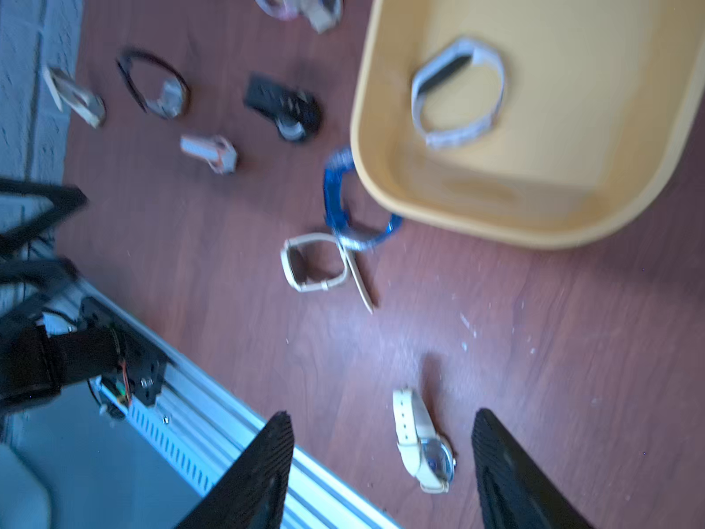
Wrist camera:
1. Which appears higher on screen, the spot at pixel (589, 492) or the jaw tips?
The jaw tips are higher in the picture.
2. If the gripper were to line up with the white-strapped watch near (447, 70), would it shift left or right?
To grasp the white-strapped watch near (447, 70), the jaws have to slide right.
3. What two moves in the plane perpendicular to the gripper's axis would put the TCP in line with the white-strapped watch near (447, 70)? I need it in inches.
The in-plane displacement from the gripper axis to the white-strapped watch near (447, 70) amounts to 1.6 inches to the right and 4.2 inches up.
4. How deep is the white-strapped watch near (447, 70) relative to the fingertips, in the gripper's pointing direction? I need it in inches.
The along-axis distance from the fingertips to the white-strapped watch near (447, 70) works out to 7.4 inches.
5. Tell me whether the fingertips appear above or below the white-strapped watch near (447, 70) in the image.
The fingertips appear below the white-strapped watch near (447, 70) in the image.
